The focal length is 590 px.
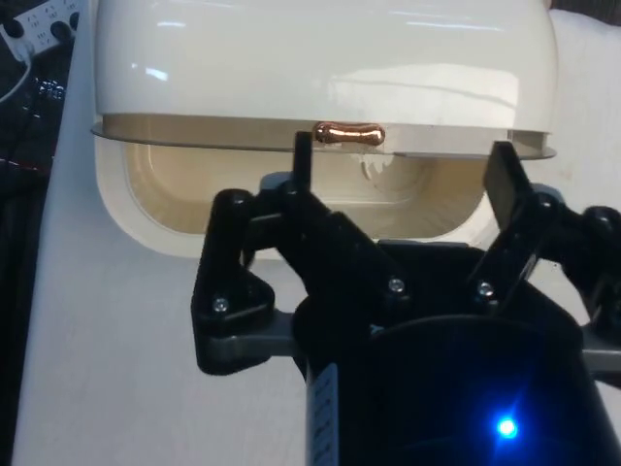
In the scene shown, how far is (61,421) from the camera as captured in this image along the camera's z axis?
26.31 inches

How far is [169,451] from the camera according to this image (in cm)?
69.2

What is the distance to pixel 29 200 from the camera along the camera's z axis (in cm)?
124.5

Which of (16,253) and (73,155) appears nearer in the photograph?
(73,155)

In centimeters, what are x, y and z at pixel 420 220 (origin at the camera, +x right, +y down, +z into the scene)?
(10.6, -2.2, 57.4)

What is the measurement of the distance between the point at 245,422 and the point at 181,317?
0.149m

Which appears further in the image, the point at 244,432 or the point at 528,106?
the point at 244,432

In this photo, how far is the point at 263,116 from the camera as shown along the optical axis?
1.123 ft

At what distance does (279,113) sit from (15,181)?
1.131m

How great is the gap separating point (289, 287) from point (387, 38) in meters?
0.360

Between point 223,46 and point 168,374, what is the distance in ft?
1.420

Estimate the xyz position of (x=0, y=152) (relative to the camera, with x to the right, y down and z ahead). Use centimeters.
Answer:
(-68.3, -19.8, 130.4)

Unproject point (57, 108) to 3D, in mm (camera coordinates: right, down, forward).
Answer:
(-555, -295, 1298)

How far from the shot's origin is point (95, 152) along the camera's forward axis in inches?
17.88

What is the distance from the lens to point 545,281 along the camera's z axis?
69.7 centimetres

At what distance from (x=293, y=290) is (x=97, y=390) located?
245 millimetres

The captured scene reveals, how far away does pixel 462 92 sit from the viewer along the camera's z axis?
36.5 cm

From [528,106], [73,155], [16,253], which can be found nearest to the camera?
[528,106]

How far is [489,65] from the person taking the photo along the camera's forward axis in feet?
1.209

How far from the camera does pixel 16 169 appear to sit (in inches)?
50.99

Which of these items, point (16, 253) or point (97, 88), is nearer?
point (97, 88)

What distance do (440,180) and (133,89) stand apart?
14.43 inches

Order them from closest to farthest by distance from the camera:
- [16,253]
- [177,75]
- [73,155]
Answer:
[177,75] < [73,155] < [16,253]
